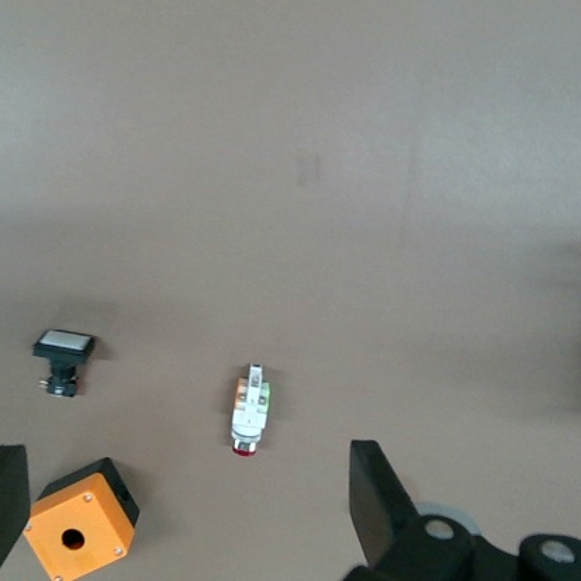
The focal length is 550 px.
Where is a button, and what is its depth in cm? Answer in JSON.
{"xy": [251, 410], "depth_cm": 50.3}
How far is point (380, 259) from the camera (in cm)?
51.4
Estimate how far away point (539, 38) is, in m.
0.48
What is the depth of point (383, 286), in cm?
51.7
